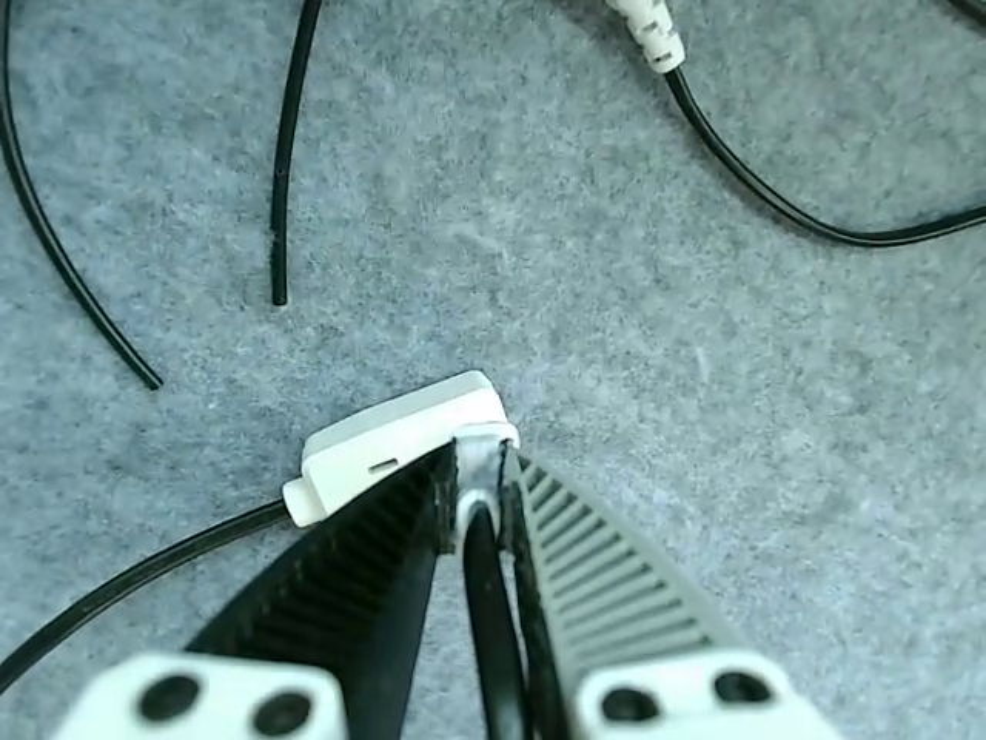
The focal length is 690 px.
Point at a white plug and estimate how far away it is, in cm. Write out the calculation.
Position in the image: (355, 454)
Endpoints: (284, 487), (501, 404)
Apparent size = sqrt((501 - 284)^2 + (487 - 404)^2) = 232 px
Actual size ≈ 5.6 cm
Depth = focal length * actual size / apparent size = 690 * 5.6 / 232 = 16.7 cm
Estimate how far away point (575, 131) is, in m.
0.166
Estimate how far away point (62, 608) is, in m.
0.175
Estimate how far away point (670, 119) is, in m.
0.169
